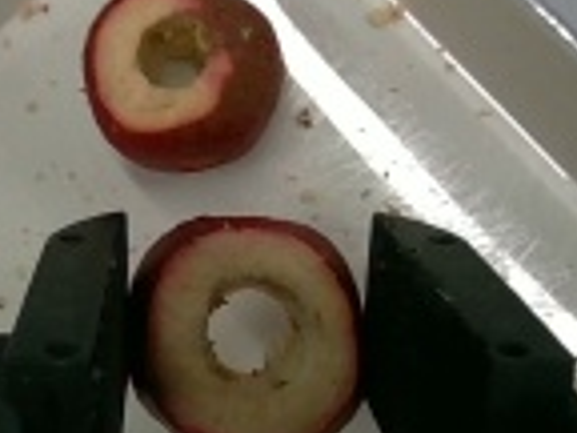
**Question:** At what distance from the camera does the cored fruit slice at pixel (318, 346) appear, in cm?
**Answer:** 8.4 centimeters

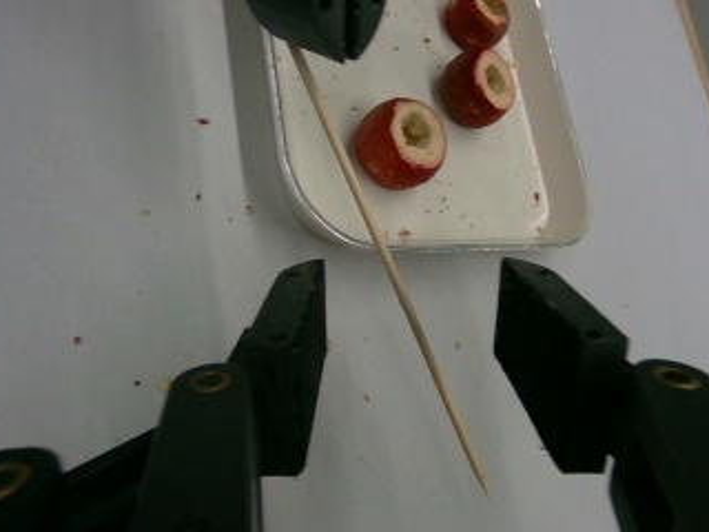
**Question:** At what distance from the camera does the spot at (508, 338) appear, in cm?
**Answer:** 9.5 centimeters

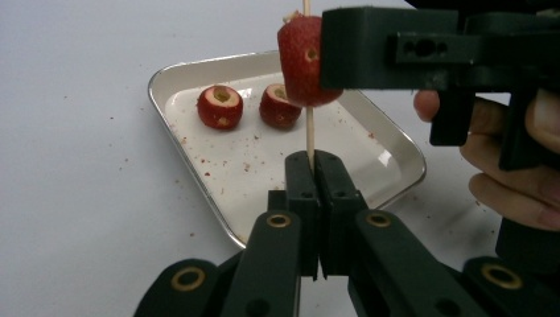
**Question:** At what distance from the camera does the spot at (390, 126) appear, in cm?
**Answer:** 21.4 centimeters

